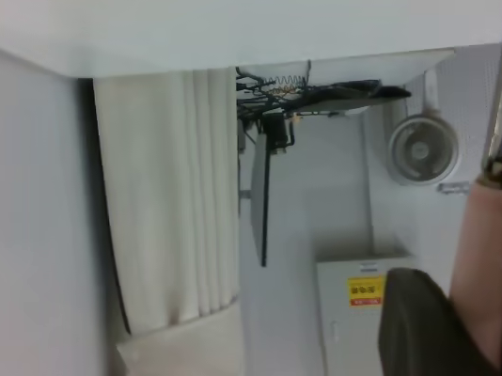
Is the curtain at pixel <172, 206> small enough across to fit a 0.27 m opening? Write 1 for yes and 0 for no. 1
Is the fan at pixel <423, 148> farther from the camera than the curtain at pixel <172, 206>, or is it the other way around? the fan
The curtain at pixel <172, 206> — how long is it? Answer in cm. 31.8 cm
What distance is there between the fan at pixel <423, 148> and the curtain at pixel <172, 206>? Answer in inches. 83.0 in
